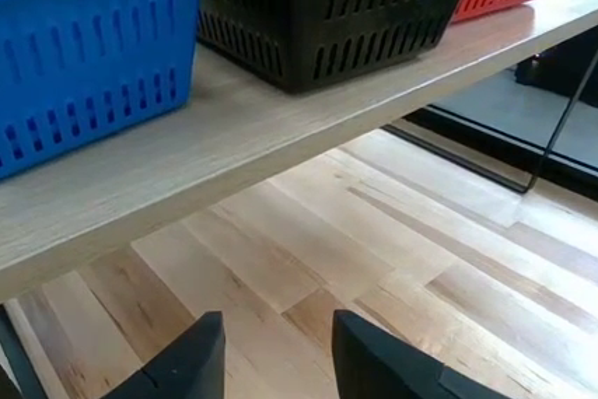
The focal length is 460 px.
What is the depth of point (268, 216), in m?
0.38
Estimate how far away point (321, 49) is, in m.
0.18
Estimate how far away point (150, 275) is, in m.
0.34
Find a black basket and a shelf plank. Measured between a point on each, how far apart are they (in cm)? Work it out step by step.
Black basket: pixel (308, 42), depth ≈ 17.6 cm
Shelf plank: pixel (0, 237), depth ≈ 13.7 cm
Offset in the image plane ≈ 12.4 cm
Depth offset = 17.6 - 13.7 = 3.9 cm
Total distance = √(offset in the image plane² + depth offset²) = √(12.4² + 3.9²) = 13.0 cm
